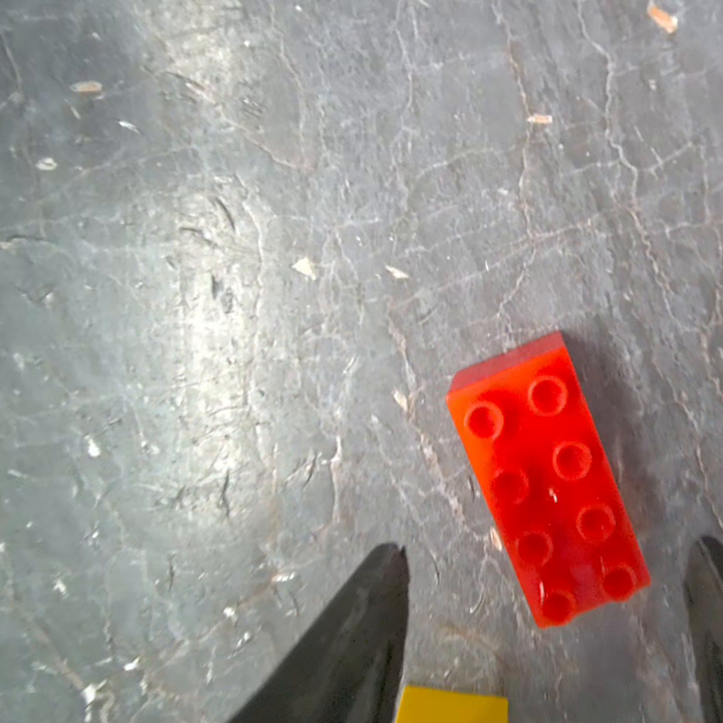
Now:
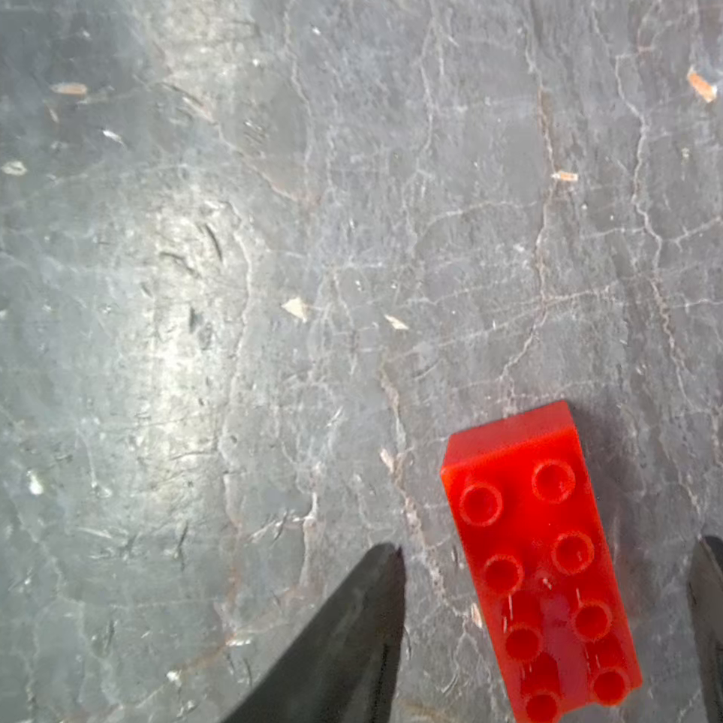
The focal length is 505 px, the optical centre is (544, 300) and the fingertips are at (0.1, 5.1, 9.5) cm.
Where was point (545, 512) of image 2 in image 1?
[543, 425]
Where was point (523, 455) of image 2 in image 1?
[520, 375]
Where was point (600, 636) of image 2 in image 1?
[606, 537]
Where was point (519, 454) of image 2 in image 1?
[516, 375]
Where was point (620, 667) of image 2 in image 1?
[627, 565]
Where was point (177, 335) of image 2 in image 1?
[202, 302]
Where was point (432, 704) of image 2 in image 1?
[462, 624]
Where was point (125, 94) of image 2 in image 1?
[135, 86]
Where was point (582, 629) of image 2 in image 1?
[588, 532]
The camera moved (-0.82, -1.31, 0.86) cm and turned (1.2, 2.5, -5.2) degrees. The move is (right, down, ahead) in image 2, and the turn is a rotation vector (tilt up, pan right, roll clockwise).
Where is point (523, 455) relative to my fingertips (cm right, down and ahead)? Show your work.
In image 1: (520, 375)
Lens distortion: small
With the camera's turn undone = (520, 375) rotated by (-1.2, -2.5, 5.2) degrees = (491, 383)
Disparity in y = 383 - 455 = -72 px
Pixels from centre = 383 - 300 = 83 px
Depth = (focal length · move down - pixels from centre · move ahead) / disparity = (505 · (-1.31) - 83 · 0.86) / (-72) = (-661.55 - 71.38) / (-72) = -732.93 / (-72) = 10.2 cm
Right of the camera ≈ -0.4 cm
Down from the camera ≈ 2.9 cm
Offset = (right, down, depth) - fingertips = (-0.4, 2.9, 10.2) - (0.1, 5.1, 9.5) = (-0.5, -2.2, 0.7) cm
Would the fingertips close on that exact spot? no
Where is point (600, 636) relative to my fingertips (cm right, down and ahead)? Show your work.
In image 1: (606, 537)
Lens distortion: small
With the camera's turn undone = (606, 537) rotated by (-1.2, -2.5, 5.2) degrees = (562, 553)
Disparity in y = 553 - 636 = -83 px
Pixels from centre = 553 - 300 = 253 px
Depth = (focal length · move down - pixels from centre · move ahead) / disparity = (505 · (-1.31) - 253 · 0.86) / (-83) = (-661.55 - 217.58) / (-83) = -879.13 / (-83) = 10.6 cm
Right of the camera ≈ 1.2 cm
Down from the camera ≈ 6.6 cm
Offset = (right, down, depth) - fingertips = (1.2, 6.6, 10.6) - (0.1, 5.1, 9.5) = (1.1, 1.5, 1.1) cm
Would the fingertips close on that exact spot? no
